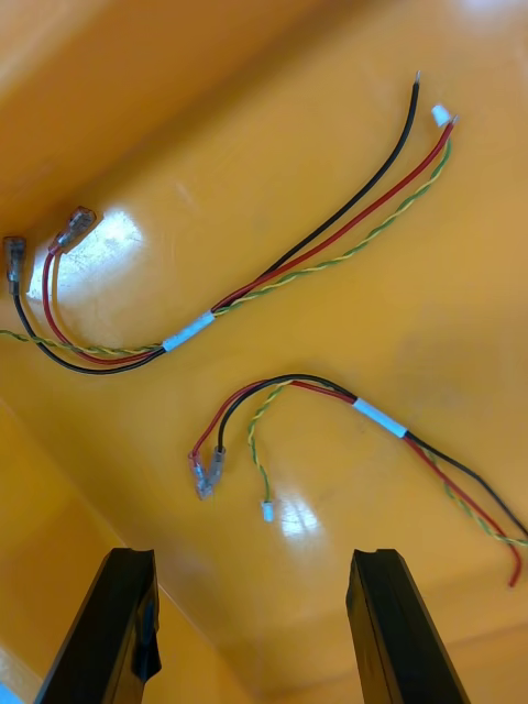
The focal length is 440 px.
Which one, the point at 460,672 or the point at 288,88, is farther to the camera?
the point at 460,672

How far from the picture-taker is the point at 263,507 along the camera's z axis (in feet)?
0.64

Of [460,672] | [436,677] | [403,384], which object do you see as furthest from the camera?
[460,672]

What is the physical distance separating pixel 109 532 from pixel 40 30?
19.9 centimetres

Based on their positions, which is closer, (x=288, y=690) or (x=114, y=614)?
(x=114, y=614)

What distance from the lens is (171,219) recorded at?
0.507ft

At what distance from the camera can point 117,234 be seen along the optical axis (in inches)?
6.26

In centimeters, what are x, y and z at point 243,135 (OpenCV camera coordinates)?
(-0.4, -7.1, 14.2)

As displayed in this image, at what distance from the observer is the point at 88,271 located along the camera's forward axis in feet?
0.54

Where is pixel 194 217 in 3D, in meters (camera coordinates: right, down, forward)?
(-0.021, -0.048, 0.153)

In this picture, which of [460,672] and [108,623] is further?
[460,672]

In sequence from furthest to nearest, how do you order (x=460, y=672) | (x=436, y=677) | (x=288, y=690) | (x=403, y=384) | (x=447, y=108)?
(x=288, y=690), (x=460, y=672), (x=403, y=384), (x=447, y=108), (x=436, y=677)

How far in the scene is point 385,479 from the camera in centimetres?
18.3

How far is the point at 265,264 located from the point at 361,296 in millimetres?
36

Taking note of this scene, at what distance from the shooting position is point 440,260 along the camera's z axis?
14.9cm

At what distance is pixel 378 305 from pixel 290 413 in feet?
0.18

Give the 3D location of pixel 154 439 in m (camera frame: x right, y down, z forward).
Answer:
(-0.043, 0.038, 0.189)

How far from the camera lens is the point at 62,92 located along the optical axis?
0.10 m

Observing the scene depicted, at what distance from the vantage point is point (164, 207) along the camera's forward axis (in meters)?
0.15

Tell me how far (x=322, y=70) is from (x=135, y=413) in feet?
0.47

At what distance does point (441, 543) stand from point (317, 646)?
3.61 inches

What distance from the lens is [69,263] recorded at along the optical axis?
0.17 m
